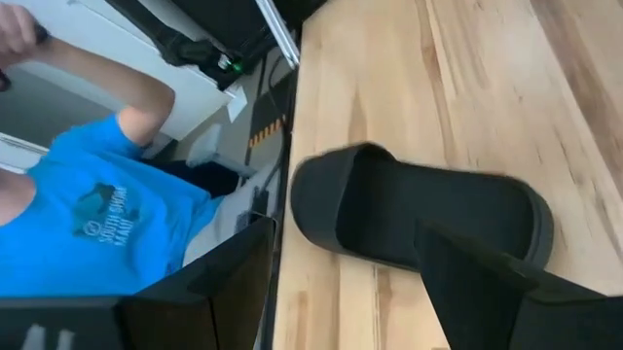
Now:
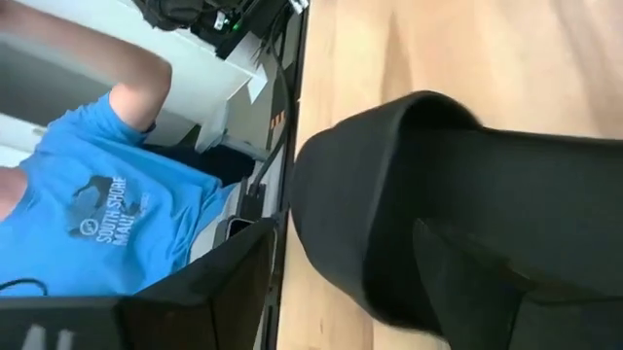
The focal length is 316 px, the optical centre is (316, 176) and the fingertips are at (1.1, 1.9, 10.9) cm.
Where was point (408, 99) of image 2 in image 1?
[358, 147]
